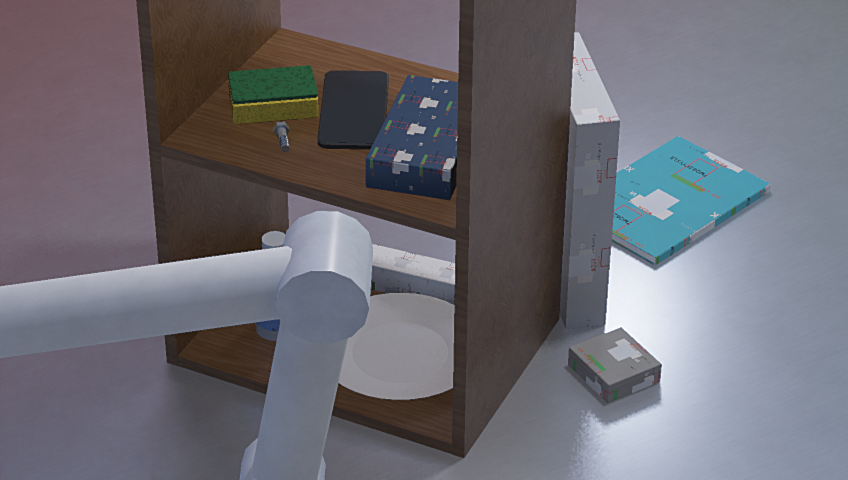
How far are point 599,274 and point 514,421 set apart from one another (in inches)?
8.69

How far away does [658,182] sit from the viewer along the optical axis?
2884 millimetres

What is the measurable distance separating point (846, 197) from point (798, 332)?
0.30 metres

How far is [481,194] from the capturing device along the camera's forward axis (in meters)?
2.28

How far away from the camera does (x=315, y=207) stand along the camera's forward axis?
2856mm

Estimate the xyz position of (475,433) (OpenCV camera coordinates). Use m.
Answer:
(0.059, 0.220, 2.478)

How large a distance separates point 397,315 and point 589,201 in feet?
0.92

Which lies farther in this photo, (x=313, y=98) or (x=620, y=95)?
(x=620, y=95)

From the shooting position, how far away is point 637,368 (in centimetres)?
254.9

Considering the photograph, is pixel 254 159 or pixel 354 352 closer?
pixel 254 159

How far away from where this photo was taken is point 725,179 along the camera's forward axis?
2890 mm

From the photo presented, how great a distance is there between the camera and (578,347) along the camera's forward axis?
258.0 cm

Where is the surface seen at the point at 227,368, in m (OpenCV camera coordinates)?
(-0.232, 0.152, 2.565)

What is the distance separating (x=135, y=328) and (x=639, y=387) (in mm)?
770

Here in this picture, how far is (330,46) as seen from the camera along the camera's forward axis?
101.34 inches

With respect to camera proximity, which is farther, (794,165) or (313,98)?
(794,165)

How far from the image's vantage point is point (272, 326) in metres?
2.59
